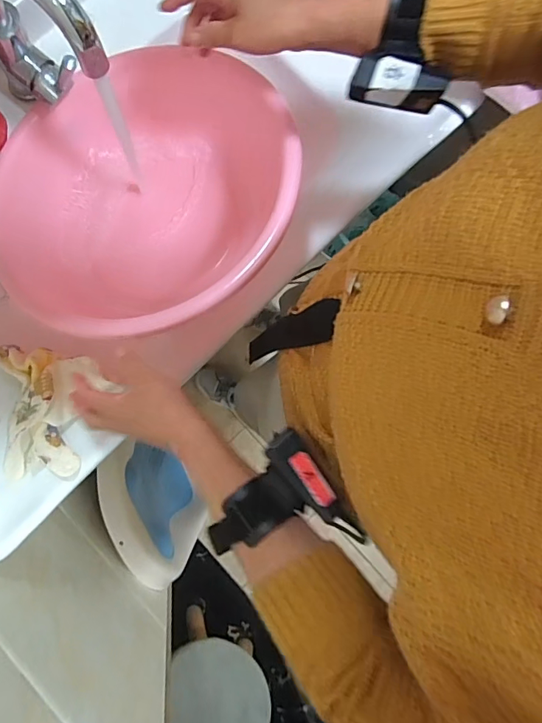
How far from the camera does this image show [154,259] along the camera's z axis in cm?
54.0

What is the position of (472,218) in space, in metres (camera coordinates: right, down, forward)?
(0.092, -0.074, 0.232)

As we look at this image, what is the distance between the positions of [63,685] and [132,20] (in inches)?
30.02

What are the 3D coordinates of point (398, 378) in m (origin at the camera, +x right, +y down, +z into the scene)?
(0.055, 0.003, 0.237)

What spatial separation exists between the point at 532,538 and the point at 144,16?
646 mm

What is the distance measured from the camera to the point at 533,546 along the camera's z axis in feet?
0.613

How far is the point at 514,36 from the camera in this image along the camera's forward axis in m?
0.320

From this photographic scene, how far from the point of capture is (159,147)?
1.775ft

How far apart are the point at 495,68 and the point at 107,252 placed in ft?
1.415

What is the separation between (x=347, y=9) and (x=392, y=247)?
0.718 feet

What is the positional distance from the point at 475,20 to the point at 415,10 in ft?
0.135

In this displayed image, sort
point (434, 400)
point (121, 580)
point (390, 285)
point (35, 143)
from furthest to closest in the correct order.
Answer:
1. point (121, 580)
2. point (35, 143)
3. point (390, 285)
4. point (434, 400)

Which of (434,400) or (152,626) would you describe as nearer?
(434,400)

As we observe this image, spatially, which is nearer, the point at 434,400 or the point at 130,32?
the point at 434,400

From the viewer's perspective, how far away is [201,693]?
3.791 feet

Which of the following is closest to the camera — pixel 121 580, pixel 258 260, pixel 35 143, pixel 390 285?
pixel 390 285

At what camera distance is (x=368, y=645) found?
1.040 ft

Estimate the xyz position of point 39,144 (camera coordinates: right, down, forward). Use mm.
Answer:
(-293, -276, 474)

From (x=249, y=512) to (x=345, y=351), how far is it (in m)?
0.152

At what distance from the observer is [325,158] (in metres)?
0.547

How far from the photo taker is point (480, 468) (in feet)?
0.669

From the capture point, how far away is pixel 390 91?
34.1 centimetres
